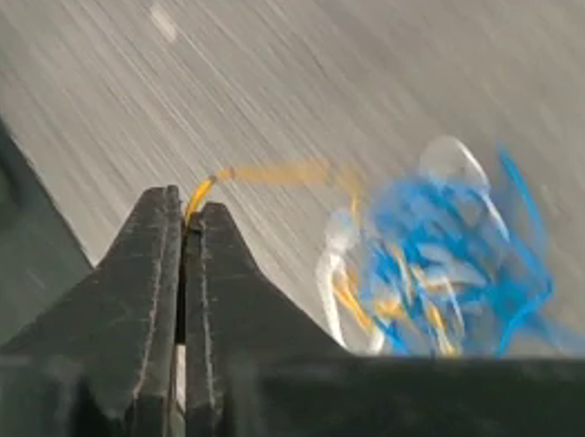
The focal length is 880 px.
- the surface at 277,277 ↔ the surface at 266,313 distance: 29 centimeters
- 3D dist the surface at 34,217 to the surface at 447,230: 21 centimeters
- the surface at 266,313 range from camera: 10 centimeters
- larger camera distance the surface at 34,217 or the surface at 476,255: the surface at 34,217
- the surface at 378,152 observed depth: 37 centimeters
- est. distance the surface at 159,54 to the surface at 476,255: 18 centimeters
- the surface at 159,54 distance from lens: 42 centimeters
